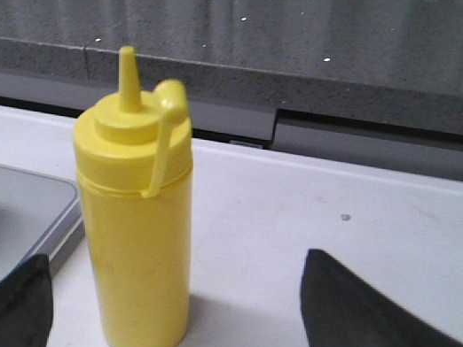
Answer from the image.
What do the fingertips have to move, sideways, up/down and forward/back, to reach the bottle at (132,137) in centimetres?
Left: 2.5 centimetres; up: 1.1 centimetres; forward: 10.0 centimetres
